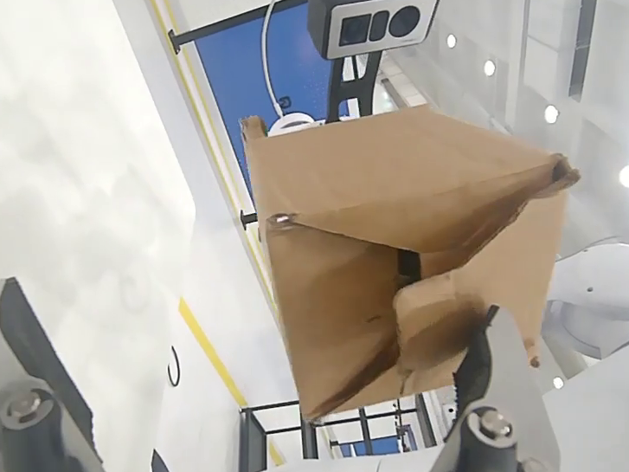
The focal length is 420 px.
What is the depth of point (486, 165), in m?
0.11
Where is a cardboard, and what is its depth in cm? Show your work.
Position in the image: (351, 194)
Endpoints: (271, 270), (564, 205)
Size in pixels = sqrt((564 - 271)^2 + (270 - 205)^2) = 300 px
Real size ≈ 8.4 cm
Depth = focal length * real size / size in pixels = 420 * 8.4 / 300 = 11.8 cm
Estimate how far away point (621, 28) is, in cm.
372.8
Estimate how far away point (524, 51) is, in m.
4.93
